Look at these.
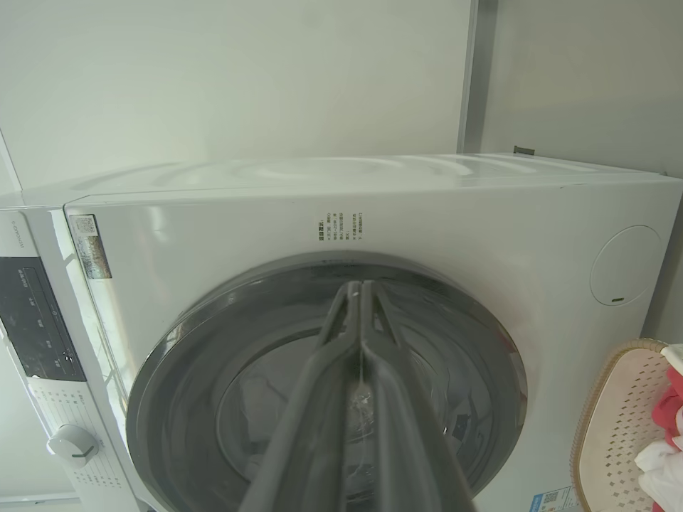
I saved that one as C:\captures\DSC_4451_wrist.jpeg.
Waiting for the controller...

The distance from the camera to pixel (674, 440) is 14 inches.
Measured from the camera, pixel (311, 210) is 15 inches away.
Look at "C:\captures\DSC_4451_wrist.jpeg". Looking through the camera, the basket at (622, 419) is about 16 inches away.
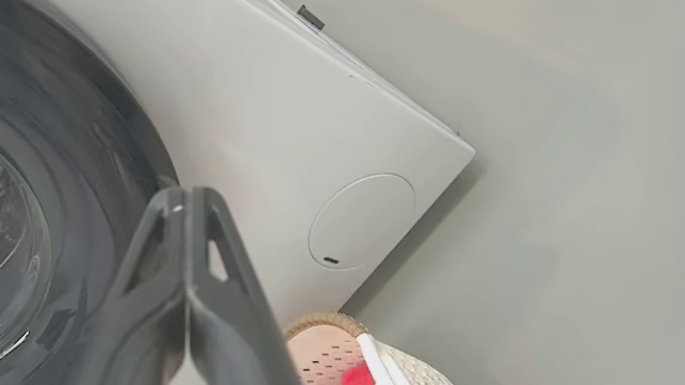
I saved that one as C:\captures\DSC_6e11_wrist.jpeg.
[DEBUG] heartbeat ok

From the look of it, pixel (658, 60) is 22 inches from the camera.
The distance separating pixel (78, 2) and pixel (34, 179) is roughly 5 inches.
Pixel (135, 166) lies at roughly 16 inches from the camera.
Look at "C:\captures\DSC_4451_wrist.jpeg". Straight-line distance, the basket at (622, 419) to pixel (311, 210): 18 inches.
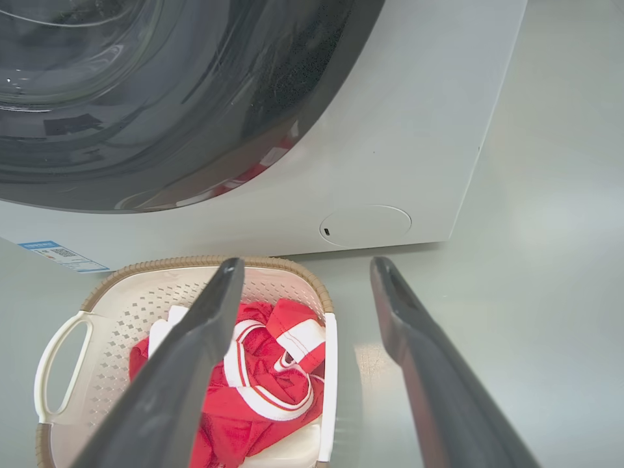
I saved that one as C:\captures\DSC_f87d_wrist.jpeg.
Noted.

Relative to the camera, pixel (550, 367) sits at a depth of 13 inches.
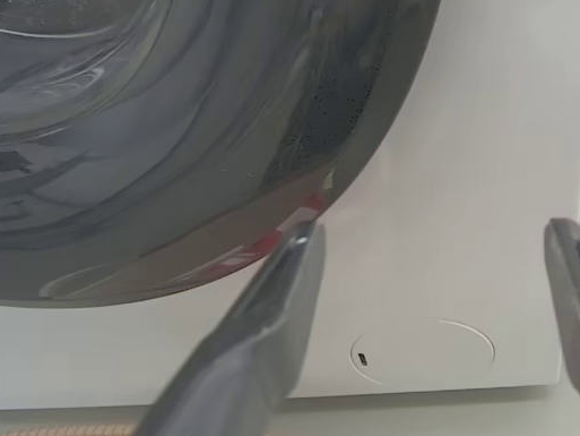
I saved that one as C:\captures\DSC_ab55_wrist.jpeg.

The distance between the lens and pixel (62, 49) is 13 inches.
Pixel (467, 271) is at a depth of 14 inches.
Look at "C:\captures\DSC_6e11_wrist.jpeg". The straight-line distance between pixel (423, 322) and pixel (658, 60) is 12 inches.
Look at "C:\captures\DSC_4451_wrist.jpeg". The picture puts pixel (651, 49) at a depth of 19 inches.
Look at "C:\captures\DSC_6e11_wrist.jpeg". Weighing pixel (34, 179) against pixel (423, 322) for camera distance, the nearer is pixel (34, 179).
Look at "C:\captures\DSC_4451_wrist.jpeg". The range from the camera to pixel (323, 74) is 37 inches.
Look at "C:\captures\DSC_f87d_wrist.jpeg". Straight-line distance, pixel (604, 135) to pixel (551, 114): 3 inches.
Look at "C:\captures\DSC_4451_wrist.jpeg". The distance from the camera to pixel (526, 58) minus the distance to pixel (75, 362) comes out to 13 inches.
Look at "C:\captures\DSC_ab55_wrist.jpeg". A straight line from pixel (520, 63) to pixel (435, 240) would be 5 inches long.
